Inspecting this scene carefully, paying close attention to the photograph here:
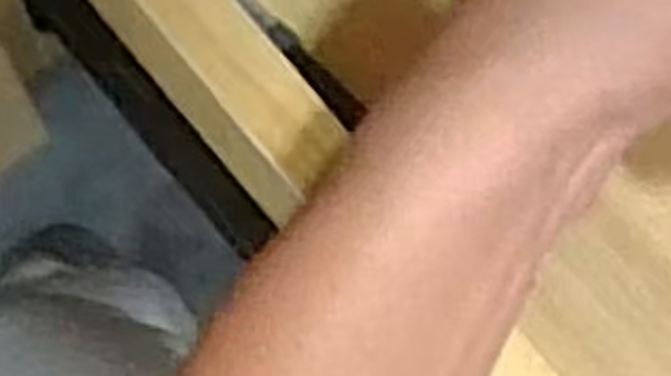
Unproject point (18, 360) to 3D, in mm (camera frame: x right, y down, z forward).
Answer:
(-106, 58, 497)

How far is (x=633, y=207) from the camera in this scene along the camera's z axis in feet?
1.254

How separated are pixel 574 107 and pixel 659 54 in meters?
0.022

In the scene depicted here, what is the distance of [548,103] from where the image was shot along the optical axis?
256 mm

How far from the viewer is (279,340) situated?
24.1cm

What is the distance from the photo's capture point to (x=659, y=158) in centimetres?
38.3

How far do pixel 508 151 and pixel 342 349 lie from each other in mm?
46

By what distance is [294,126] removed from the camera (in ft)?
1.004

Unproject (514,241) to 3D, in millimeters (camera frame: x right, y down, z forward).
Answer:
(33, 10, 262)

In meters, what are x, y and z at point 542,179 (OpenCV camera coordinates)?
(0.038, -0.002, 0.261)

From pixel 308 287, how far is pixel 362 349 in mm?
14

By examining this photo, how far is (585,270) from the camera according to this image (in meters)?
0.376

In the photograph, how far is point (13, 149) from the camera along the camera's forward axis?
403 mm

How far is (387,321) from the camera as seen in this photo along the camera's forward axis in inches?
9.52

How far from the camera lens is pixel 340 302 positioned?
241 millimetres

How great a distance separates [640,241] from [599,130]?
0.392 feet

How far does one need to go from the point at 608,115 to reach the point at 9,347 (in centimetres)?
29.1
